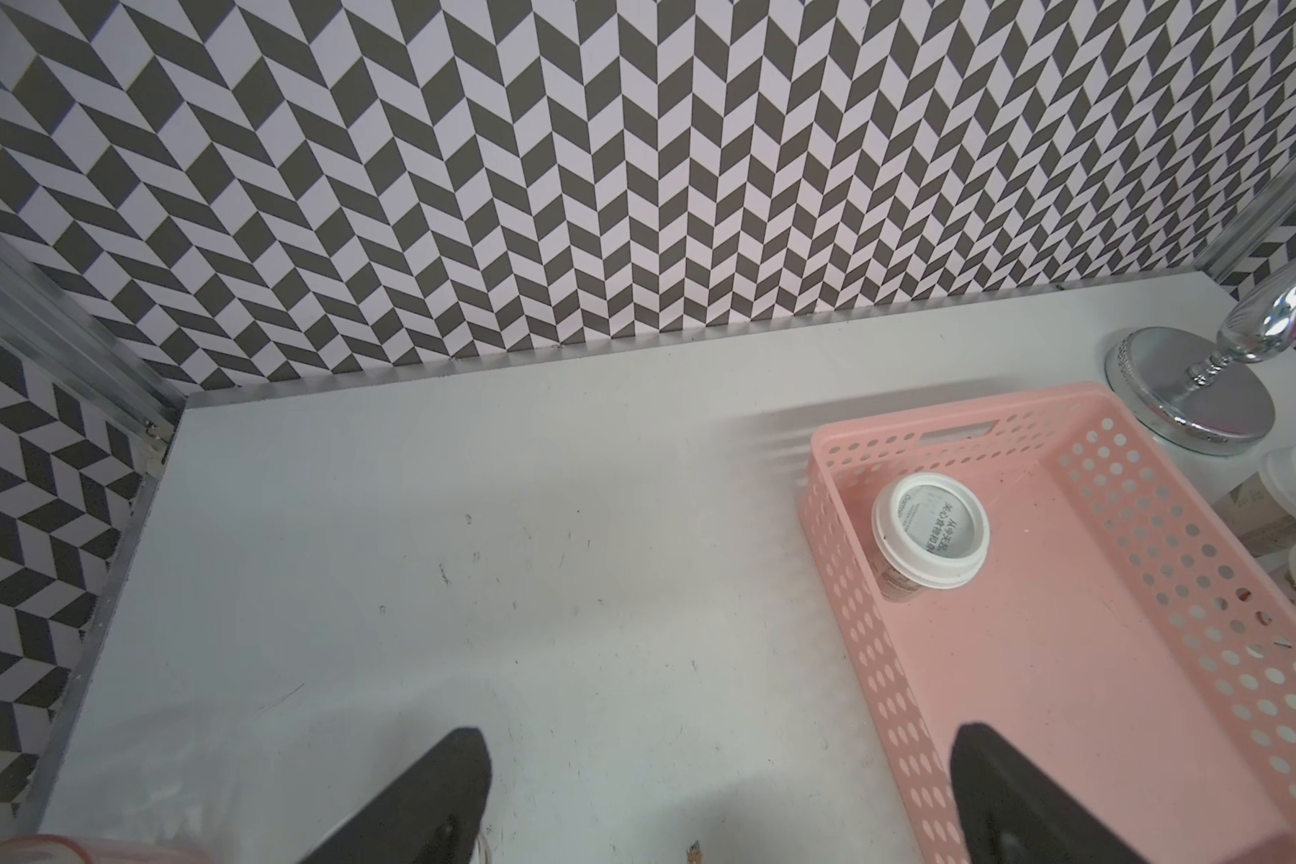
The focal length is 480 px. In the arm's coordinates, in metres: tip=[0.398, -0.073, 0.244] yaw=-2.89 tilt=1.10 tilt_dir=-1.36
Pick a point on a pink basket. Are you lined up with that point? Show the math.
Pink basket: at (1122, 643)
Going straight down, the gripper lands at: (661, 799)
Offset right in the image ≈ 0.336 m
Offset up in the image ≈ 0.091 m
Image right, in the arm's axes = (cos(yaw), sin(yaw)) = (cos(-2.89), sin(-2.89)) = (-0.969, -0.249)
Image up, in the arm's axes = (-sin(yaw), cos(yaw)) = (0.249, -0.969)
Move = offset right × image right + offset up × image up = 0.336 × (-0.969, -0.249) + 0.091 × (0.249, -0.969) = (-0.303, -0.172) m
New position = tip + move = (0.398, -0.073) + (-0.303, -0.172) = (0.095, -0.245) m
Length of the move = √((-0.303)² + (-0.172)²) = 0.348 m
Lined up (within 0.02 m)? 0.348 ≥ 0.02, so no
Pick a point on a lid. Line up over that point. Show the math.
Lid: at (930, 523)
Going straight down, the gripper lands at: (661, 799)
Offset right in the image ≈ 0.168 m
Offset up in the image ≈ 0.138 m
Image right, in the arm's axes = (cos(yaw), sin(yaw)) = (cos(-2.89), sin(-2.89)) = (-0.969, -0.249)
Image up, in the arm's axes = (-sin(yaw), cos(yaw)) = (0.249, -0.969)
Move = offset right × image right + offset up × image up = 0.168 × (-0.969, -0.249) + 0.138 × (0.249, -0.969) = (-0.128, -0.176) m
New position = tip + move = (0.398, -0.073) + (-0.128, -0.176) = (0.270, -0.249) m
Length of the move = √((-0.128)² + (-0.176)²) = 0.218 m
Lined up to begin with (within 0.02 m)? 0.218 ≥ 0.02, so no
